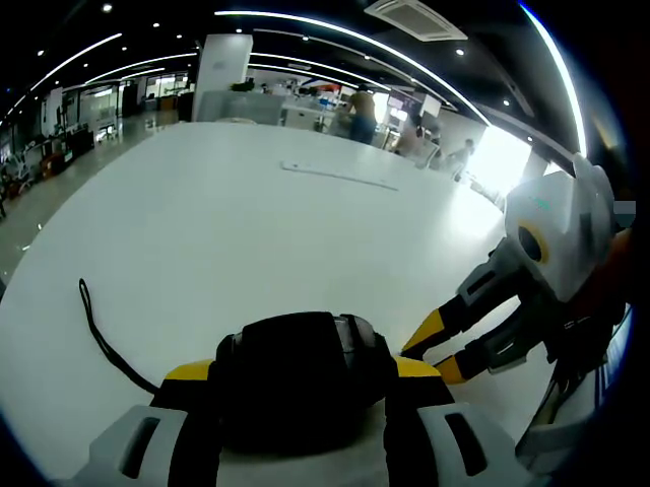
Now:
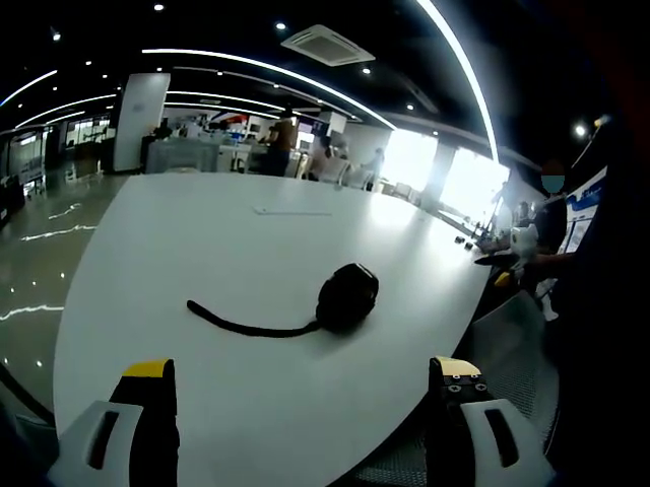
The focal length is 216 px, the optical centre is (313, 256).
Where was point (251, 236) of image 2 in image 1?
[246, 195]
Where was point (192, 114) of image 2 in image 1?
[281, 77]
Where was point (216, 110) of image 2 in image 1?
[307, 76]
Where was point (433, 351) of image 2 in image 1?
out of view
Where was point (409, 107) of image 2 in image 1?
[505, 102]
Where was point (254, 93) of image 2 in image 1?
[345, 63]
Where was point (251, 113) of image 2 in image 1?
[343, 83]
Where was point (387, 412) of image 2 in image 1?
out of view
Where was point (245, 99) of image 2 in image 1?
[336, 68]
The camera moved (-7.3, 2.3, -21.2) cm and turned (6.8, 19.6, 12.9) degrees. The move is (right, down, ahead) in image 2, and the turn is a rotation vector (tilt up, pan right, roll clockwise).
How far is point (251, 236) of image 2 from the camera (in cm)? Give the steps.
Match in image 1: (246, 195)
Lens distortion: small
Corrected for the turn = (246, 195) rotated by (-6.8, -19.6, -12.9) degrees = (143, 241)
Parallax in x = 143 - 251 = -108 px
Pixels from centre = 143 - 313 = -170 px
Depth = (focal length * move right - pixels from centre * move ahead) / parallax = (216 * (-7.3) - (-170) * (-21.2)) / (-108) = (-1576.8 - 3604) / (-108) = -5180.8 / (-108) = 48.0 cm
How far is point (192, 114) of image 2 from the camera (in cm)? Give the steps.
Match in image 1: (281, 77)
Lens distortion: too large to triangulate
Estimated depth: about 438.3 cm
